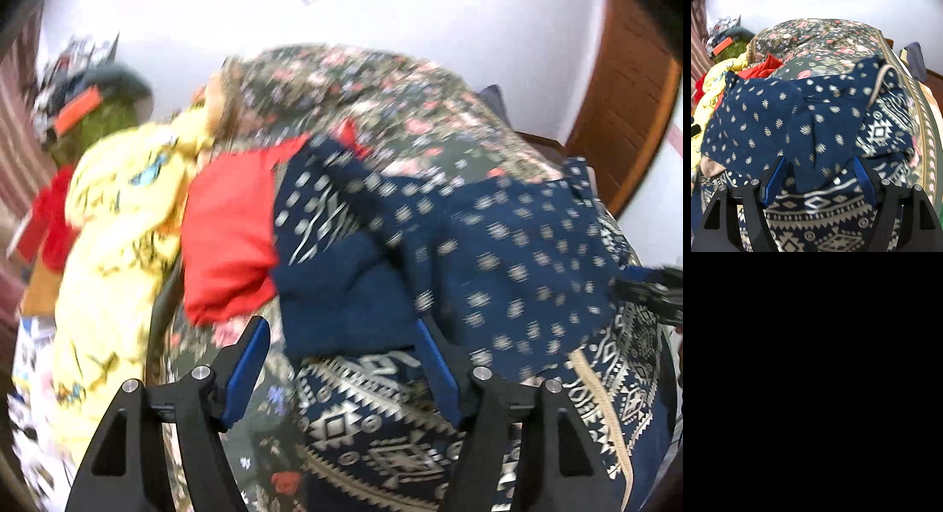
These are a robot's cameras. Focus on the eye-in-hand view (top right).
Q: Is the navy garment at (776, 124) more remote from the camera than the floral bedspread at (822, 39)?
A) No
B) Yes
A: A
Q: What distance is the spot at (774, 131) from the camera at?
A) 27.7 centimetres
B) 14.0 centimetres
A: B
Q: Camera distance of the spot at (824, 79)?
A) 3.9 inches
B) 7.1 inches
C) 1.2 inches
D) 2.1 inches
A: B
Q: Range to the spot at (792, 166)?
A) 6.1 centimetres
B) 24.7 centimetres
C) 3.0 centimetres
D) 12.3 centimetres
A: D
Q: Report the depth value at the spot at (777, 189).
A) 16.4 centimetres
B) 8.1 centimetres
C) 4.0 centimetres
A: B
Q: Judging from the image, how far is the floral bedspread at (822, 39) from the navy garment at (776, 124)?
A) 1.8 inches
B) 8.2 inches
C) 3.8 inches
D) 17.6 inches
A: D
